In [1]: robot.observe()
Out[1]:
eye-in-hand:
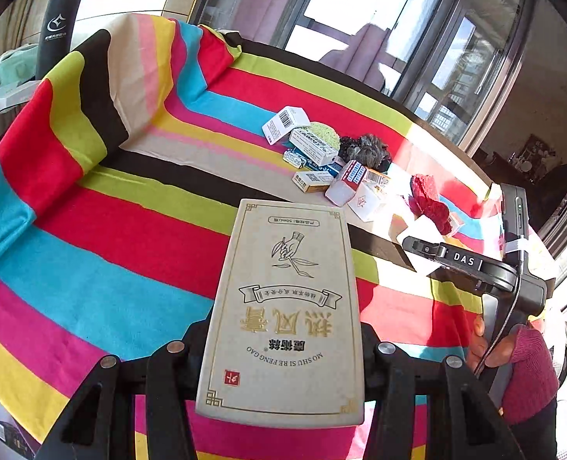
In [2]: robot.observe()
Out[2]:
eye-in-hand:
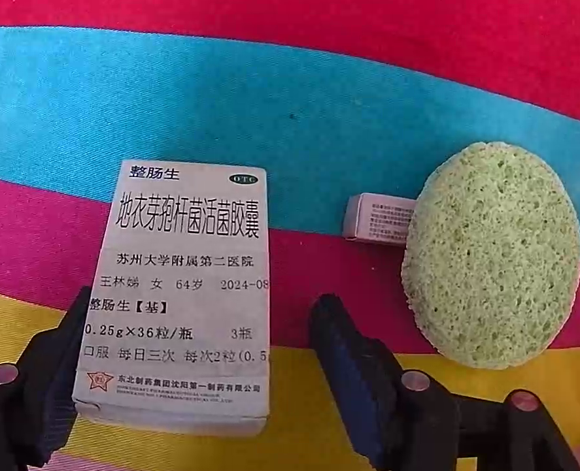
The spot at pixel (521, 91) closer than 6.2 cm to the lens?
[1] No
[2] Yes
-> [1] No
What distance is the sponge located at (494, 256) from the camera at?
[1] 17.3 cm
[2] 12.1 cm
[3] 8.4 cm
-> [2] 12.1 cm
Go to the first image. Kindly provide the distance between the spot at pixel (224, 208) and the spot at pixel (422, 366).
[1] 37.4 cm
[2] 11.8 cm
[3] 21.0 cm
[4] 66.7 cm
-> [3] 21.0 cm
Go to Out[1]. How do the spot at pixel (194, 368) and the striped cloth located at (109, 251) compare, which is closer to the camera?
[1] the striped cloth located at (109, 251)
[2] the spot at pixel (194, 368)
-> [2] the spot at pixel (194, 368)
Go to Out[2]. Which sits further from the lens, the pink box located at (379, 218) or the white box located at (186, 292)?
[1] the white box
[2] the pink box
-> [2] the pink box
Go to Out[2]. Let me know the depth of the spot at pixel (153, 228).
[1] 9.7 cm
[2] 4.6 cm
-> [1] 9.7 cm
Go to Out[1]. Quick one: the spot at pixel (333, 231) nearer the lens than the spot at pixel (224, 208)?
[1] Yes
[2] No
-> [1] Yes
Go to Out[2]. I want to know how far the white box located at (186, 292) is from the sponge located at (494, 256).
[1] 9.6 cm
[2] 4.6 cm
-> [1] 9.6 cm
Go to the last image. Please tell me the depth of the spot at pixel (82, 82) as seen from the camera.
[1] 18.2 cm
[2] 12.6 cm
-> [2] 12.6 cm
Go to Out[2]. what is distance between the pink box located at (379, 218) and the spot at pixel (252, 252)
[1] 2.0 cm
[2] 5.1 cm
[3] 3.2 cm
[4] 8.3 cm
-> [2] 5.1 cm
